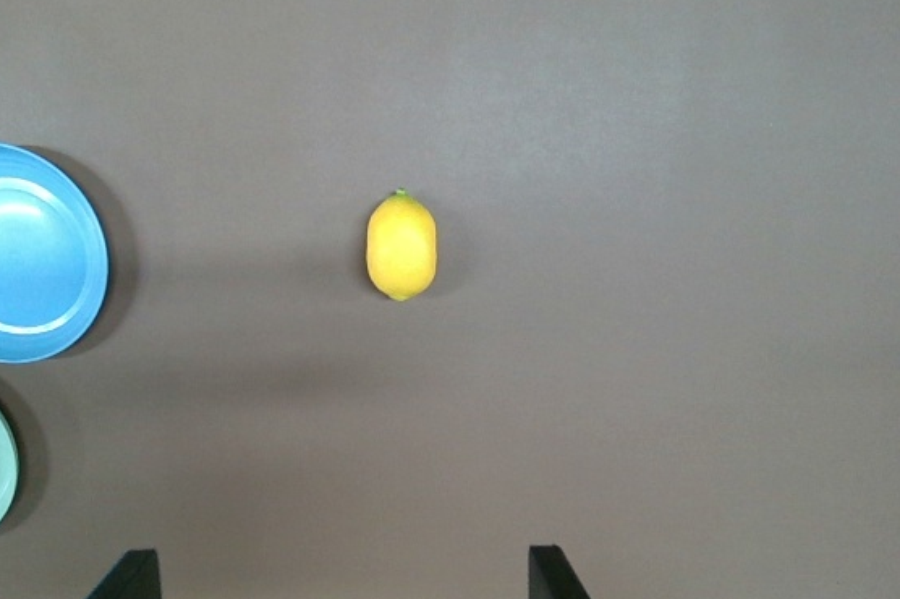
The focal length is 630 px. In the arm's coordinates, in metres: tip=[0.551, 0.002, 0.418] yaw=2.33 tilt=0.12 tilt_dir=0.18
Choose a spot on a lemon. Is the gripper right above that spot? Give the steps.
Lemon: at (403, 232)
Where the gripper would land: (399, 296)
Gap right in the picture ≈ 0.005 m
Gap up in the picture ≈ 0.062 m
Picture right, in the arm's axes = (cos(yaw), sin(yaw)) = (cos(2.33), sin(2.33)) = (-0.688, 0.725)
Picture up, in the arm's axes = (-sin(yaw), cos(yaw)) = (-0.725, -0.688)
Move = gap right * picture right + gap up * picture up = 0.005 * (-0.688, 0.725) + 0.062 * (-0.725, -0.688) = (-0.048, -0.039) m
Target = tip + move = (0.551, 0.002) + (-0.048, -0.039) = (0.503, -0.037) m
Length of the move = sqrt((-0.048)^2 + (-0.039)^2) = 0.062 m
Lined up (within 0.02 m)? 0.062 >= 0.02, so no
